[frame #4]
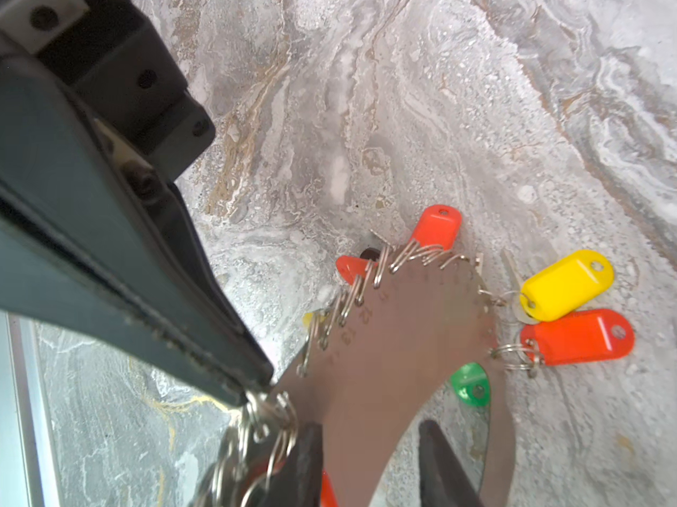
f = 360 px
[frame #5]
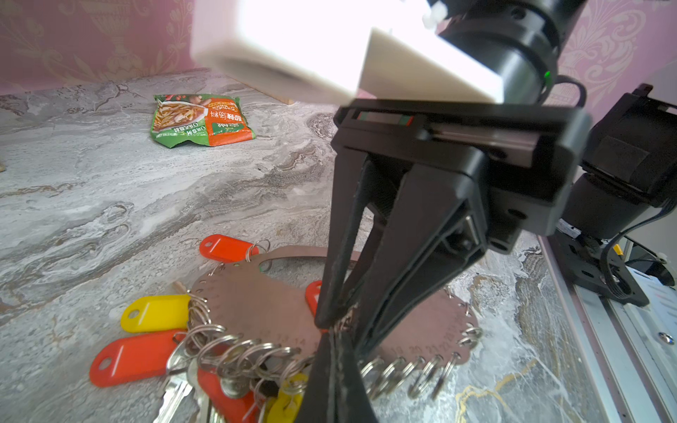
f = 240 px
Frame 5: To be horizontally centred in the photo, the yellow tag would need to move right.
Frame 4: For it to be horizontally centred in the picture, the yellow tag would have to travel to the left.
